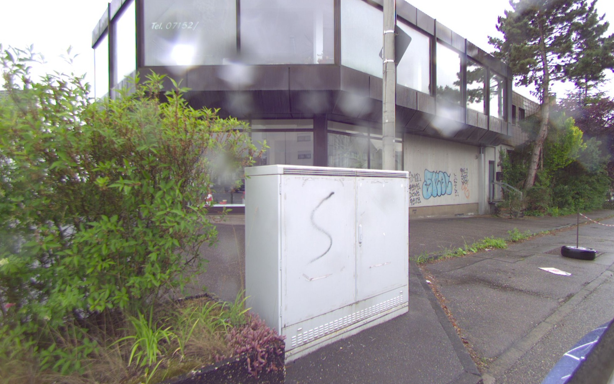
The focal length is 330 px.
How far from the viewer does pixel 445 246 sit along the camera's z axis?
7522 millimetres

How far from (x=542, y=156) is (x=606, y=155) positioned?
26.4 feet

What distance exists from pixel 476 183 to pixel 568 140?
628 cm

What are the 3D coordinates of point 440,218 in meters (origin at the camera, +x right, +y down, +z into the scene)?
(5.51, 1.06, 13.79)

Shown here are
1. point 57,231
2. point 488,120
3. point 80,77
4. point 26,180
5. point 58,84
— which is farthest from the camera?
point 488,120

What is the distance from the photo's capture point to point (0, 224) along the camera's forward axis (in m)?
1.85

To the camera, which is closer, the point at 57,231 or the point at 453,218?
the point at 57,231

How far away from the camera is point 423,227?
10474mm

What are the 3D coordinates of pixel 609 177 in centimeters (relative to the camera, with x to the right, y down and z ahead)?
(2208, -99, 2429)

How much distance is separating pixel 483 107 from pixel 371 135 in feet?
25.4

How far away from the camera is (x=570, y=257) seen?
7128 mm

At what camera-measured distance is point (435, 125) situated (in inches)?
505

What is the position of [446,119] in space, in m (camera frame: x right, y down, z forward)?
(5.43, -2.72, 12.91)

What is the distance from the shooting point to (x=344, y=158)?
1128cm

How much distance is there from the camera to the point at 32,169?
5.08ft

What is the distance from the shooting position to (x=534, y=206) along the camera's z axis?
1794 cm

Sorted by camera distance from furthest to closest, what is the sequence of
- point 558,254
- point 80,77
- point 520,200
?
1. point 520,200
2. point 558,254
3. point 80,77

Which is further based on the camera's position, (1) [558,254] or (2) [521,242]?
(2) [521,242]

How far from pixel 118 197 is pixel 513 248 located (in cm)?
903

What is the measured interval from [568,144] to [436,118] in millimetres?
11596

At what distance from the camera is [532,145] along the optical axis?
1957 centimetres

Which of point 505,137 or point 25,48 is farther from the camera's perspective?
point 505,137

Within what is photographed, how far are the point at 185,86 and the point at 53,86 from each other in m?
1.14
